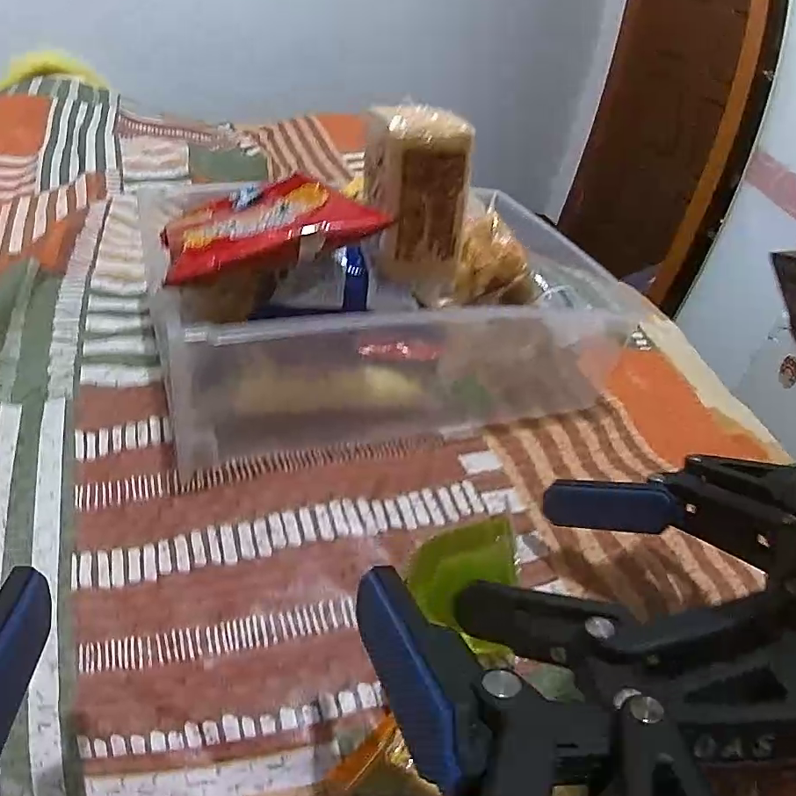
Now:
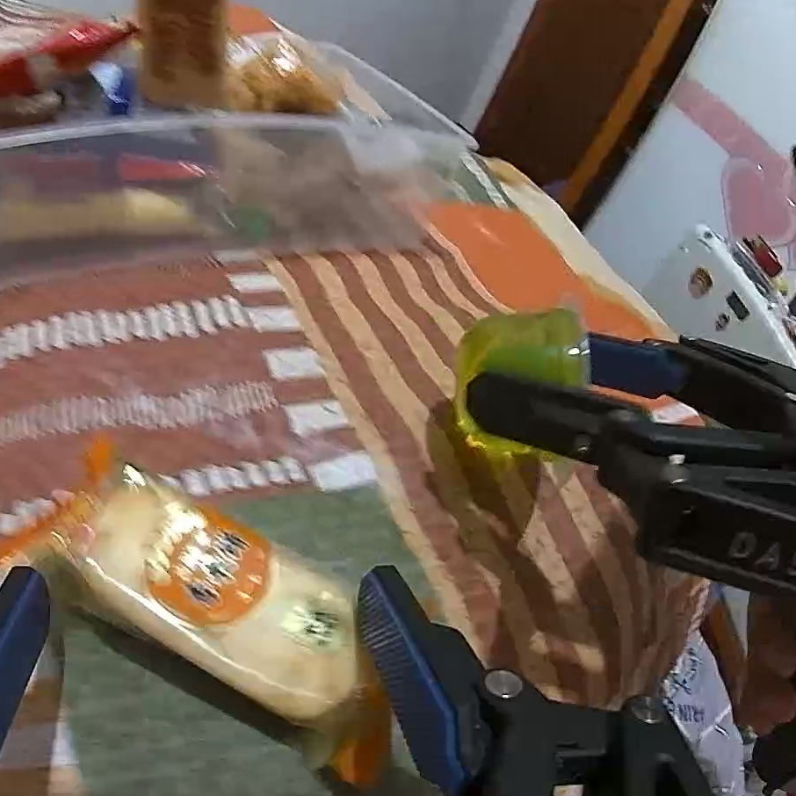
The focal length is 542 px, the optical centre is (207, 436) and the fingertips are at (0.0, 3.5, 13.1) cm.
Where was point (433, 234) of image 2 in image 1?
[603, 392]
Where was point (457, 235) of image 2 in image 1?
[618, 389]
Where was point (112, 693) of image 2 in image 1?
out of view
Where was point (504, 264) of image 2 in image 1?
[654, 411]
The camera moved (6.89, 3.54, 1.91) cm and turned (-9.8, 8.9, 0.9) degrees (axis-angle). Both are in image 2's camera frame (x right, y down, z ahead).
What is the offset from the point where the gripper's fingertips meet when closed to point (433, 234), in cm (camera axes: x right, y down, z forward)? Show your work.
In image 1: (603, 392)
Lens distortion: too large to triangulate
Estimated depth ≈ 27.9 cm
Right of the camera ≈ 13.1 cm
Down from the camera ≈ -11.7 cm
Offset = (right, down, depth) - fingertips = (13.1, -11.7, 27.9) - (0.0, 3.5, 13.1) = (13.1, -15.2, 14.8) cm
Between the fingers? no
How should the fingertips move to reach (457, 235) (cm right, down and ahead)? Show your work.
In image 1: (618, 389)
Lens distortion: too large to triangulate
Estimated depth ≈ 28.3 cm
Right of the camera ≈ 14.9 cm
Down from the camera ≈ -12.0 cm
Offset = (right, down, depth) - fingertips = (14.9, -12.0, 28.3) - (0.0, 3.5, 13.1) = (14.9, -15.5, 15.2) cm
Between the fingers? no
